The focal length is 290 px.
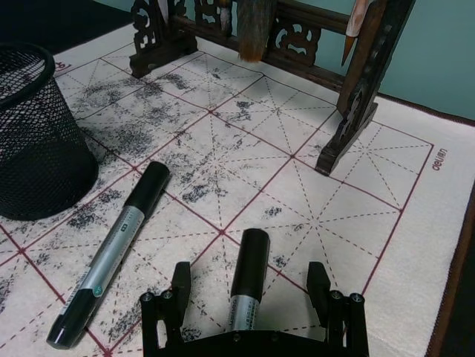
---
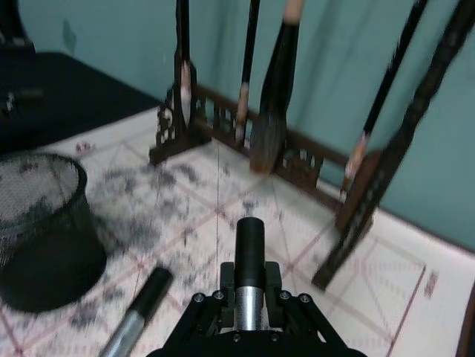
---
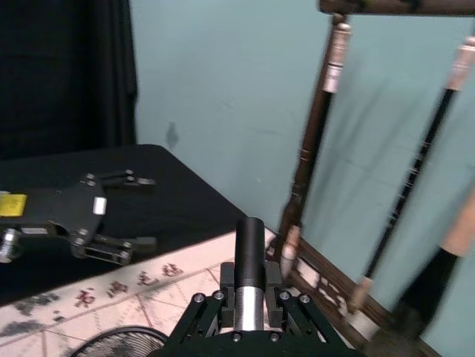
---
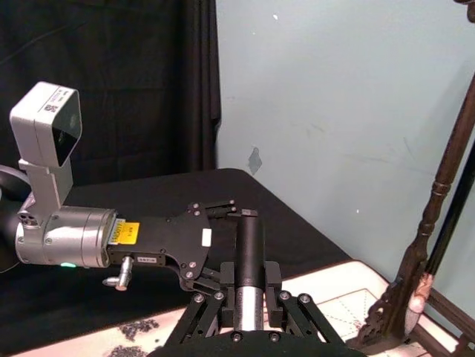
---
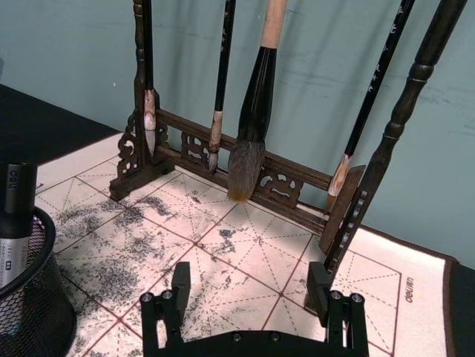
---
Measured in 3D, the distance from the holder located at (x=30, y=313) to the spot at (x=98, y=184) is 22.4 cm.
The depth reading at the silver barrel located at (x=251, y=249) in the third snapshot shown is 16.6 cm.
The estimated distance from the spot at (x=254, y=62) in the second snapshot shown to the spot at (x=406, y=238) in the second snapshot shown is 28.7 cm.
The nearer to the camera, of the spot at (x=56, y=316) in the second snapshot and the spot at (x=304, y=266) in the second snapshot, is the spot at (x=56, y=316) in the second snapshot.
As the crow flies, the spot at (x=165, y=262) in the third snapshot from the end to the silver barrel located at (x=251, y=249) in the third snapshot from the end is 36.9 cm.
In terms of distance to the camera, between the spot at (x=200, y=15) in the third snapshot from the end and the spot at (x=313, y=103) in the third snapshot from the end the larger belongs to the spot at (x=200, y=15) in the third snapshot from the end.
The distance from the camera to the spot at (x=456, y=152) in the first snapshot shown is 27.0 cm.
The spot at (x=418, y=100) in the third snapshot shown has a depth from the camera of 39.9 cm.
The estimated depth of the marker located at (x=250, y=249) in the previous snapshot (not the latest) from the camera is 16.6 cm.
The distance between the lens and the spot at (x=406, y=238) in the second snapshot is 31.8 cm.
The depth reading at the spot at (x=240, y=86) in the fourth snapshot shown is 76.1 cm.
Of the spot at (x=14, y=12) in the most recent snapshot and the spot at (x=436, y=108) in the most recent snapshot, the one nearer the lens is the spot at (x=436, y=108) in the most recent snapshot.
